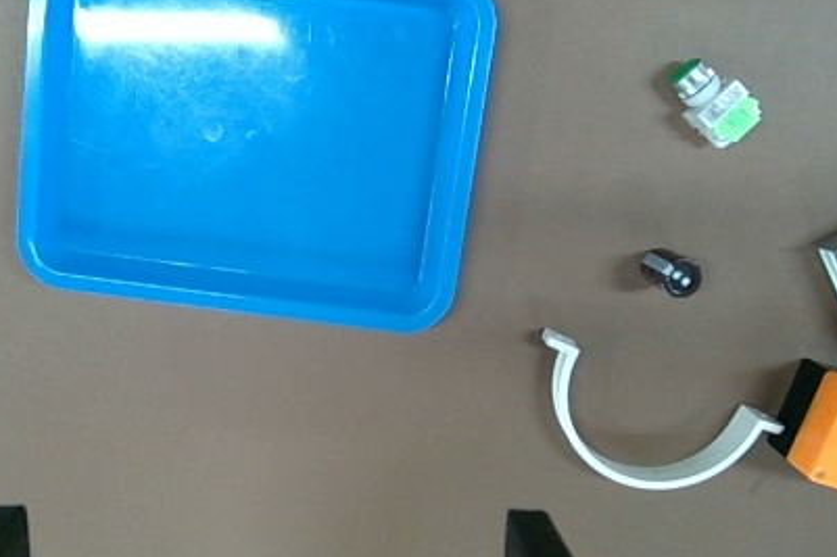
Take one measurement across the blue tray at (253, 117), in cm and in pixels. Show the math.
True span: about 33.2 cm
Edge pixels: (26, 102), (474, 156)
Span in the image = sqrt((474 - 26)^2 + (156 - 102)^2) = 451 px
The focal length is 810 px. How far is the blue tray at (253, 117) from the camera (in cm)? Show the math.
Depth = focal length * true span / span in the image = 810 * 33.2 / 451 = 59.6 cm
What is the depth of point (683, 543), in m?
0.667
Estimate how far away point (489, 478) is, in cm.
66.2
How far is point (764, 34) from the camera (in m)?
0.589
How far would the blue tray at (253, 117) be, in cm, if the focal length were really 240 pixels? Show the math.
Depth = focal length * true span / span in the image = 240 * 33.2 / 451 = 17.7 cm
